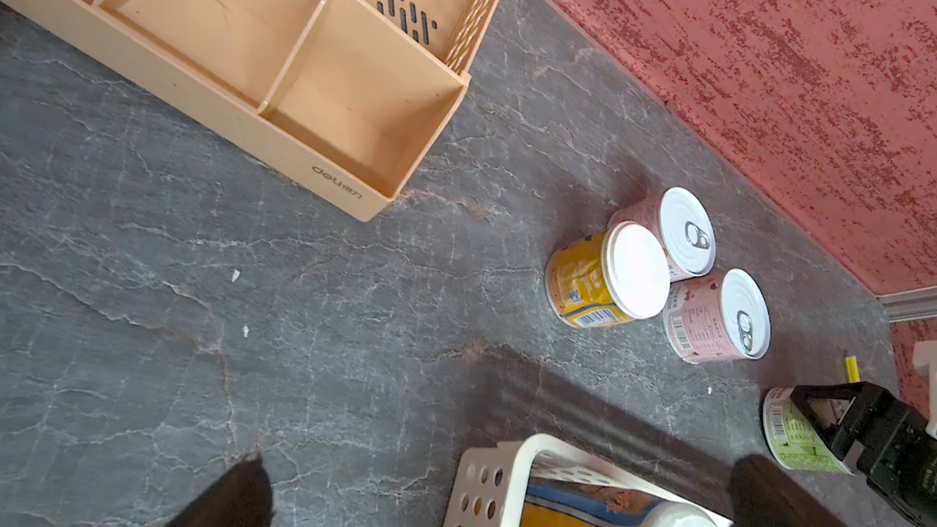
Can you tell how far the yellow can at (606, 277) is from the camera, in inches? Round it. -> 13
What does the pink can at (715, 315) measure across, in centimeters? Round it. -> 9
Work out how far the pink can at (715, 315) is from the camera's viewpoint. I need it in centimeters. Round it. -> 42
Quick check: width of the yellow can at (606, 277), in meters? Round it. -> 0.06
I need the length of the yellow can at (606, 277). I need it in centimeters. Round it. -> 9
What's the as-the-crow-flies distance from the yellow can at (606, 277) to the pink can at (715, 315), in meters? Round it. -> 0.15
